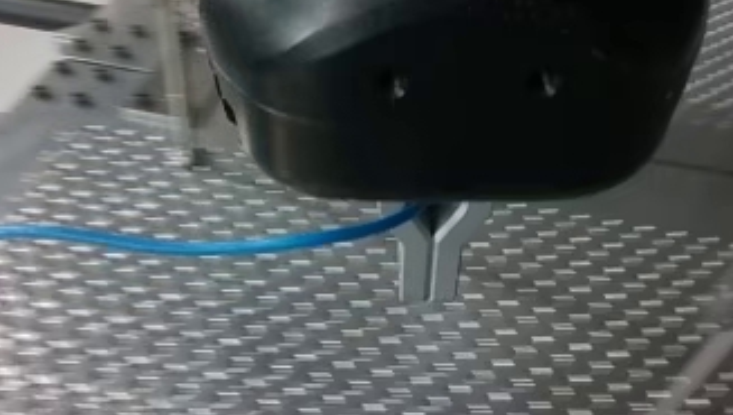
Input: Answer this for the image: the spot at pixel (14, 43) closer to the camera than the spot at pixel (597, 377)? Reply YES or NO.
Output: NO.
Input: Answer this for the image: the spot at pixel (122, 353) closer to the camera than the spot at pixel (93, 90)? Reply YES or NO.
Output: YES.
Input: What distance is the spot at pixel (146, 263) from the camera at? Give it in centimetres.
Output: 37.7 cm.
Input: the depth at the spot at pixel (413, 391)? Give it in centimetres.
Output: 33.2 cm.
Input: Guess how far the spot at pixel (435, 375) is from the lens. Give it in centimetres.
Output: 33.9 cm.
Input: Tell me the distance between the spot at pixel (435, 375) and the spot at pixel (597, 377). Give it in centimetres.
Output: 8.3 cm.
Input: need distance the spot at pixel (14, 43) to the spot at pixel (413, 391)
Give it in centimetres.
Output: 45.2 cm.
